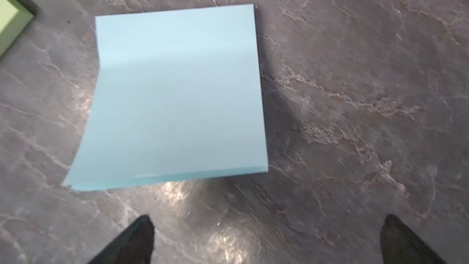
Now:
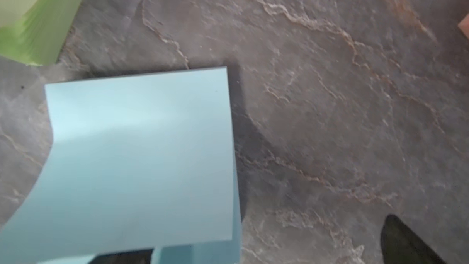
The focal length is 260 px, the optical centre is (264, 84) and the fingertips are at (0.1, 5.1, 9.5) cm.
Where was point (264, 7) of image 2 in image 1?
out of view
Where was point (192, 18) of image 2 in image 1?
out of view
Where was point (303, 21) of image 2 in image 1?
out of view
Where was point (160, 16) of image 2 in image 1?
out of view
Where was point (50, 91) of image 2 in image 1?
[98, 22]
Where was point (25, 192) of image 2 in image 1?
[71, 116]
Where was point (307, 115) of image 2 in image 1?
[323, 34]
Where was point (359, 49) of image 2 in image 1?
out of view
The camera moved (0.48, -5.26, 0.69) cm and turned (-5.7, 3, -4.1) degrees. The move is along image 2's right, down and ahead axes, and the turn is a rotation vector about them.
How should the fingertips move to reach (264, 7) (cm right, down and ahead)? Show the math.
Same point in image 1: out of view, so can't triangulate
Depth by eye ≈ 12.9 cm
Right of the camera ≈ 0.0 cm
Down from the camera ≈ -3.6 cm
Offset = (right, down, depth) - fingertips = (0.0, -3.6, 12.9) - (0.1, 5.1, 9.5) = (-0.1, -8.7, 3.4) cm
Would closing now pinch that exact spot? no
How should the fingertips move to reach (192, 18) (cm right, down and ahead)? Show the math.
Same point in image 1: out of view, so can't triangulate
Depth by eye ≈ 12.6 cm
Right of the camera ≈ -3.5 cm
Down from the camera ≈ -3.0 cm
Offset = (right, down, depth) - fingertips = (-3.5, -3.0, 12.6) - (0.1, 5.1, 9.5) = (-3.6, -8.1, 3.1) cm
Would closing now pinch that exact spot? no
